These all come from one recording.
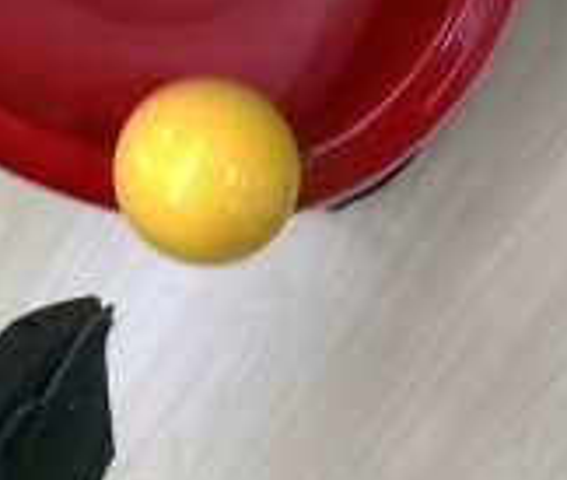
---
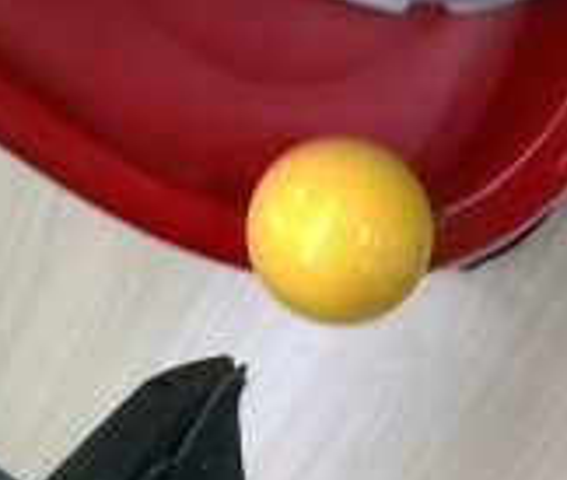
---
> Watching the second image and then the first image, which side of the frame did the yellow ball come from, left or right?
right
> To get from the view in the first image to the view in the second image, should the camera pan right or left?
left
